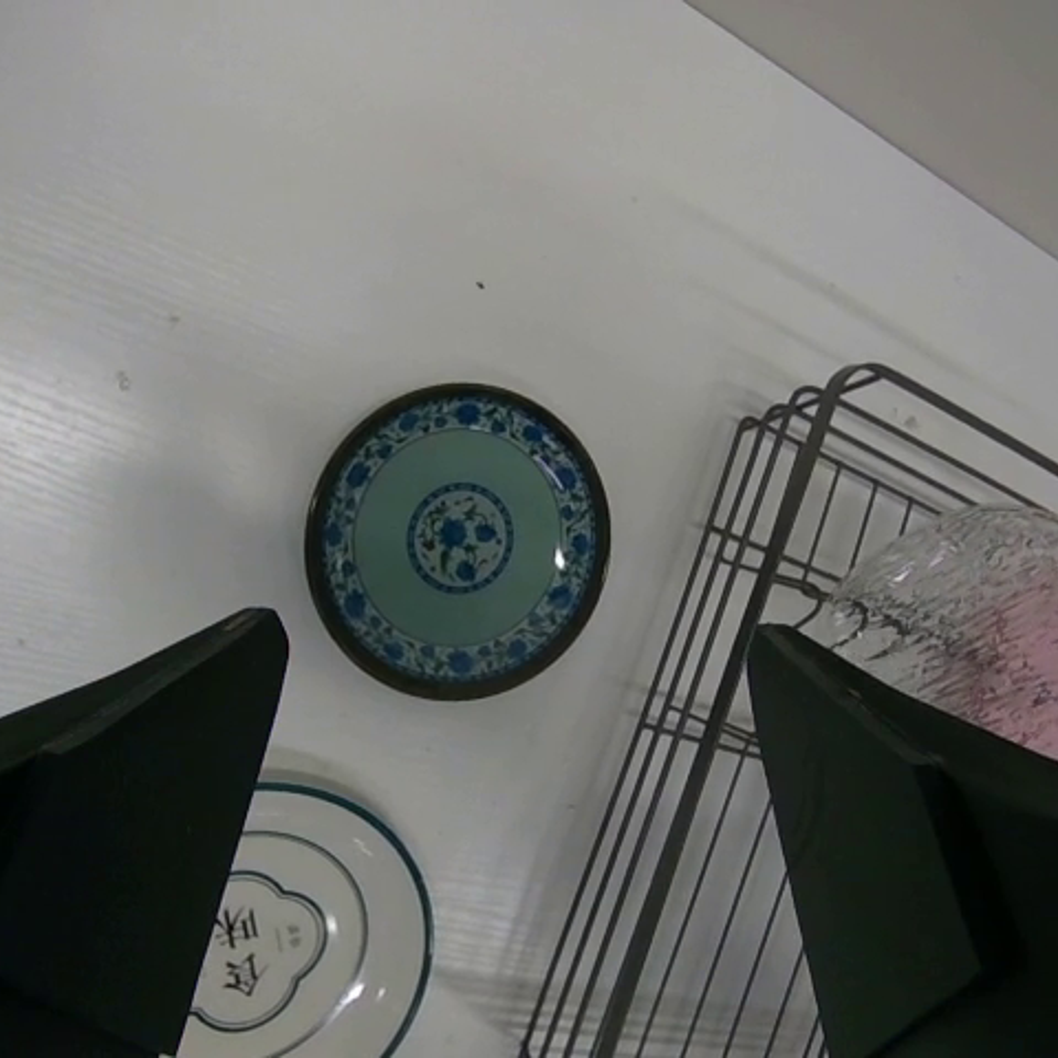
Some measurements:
1. Which sits in front relative to the camera, the dish rack or the small teal-blue patterned plate @ (461, 516)?
That would be the small teal-blue patterned plate.
2. Ignore everything else; how wide is the small teal-blue patterned plate @ (461, 516) in centimetres?
About 15.0 cm, judging by the image.
3. Using depth, how far is the small teal-blue patterned plate @ (461, 516) from the dish rack @ (675, 959) in centimetres?
Estimated: 29.1 cm.
